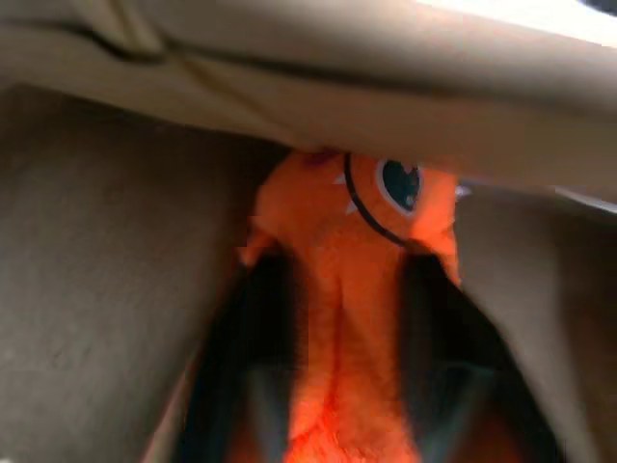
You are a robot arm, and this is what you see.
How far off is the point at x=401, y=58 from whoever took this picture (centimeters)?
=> 6.3 cm
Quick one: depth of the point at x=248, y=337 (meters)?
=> 0.067 m
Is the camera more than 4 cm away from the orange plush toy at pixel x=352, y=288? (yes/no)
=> yes
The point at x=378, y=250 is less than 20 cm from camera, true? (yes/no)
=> yes
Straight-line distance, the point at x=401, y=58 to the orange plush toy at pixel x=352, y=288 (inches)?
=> 1.9 in
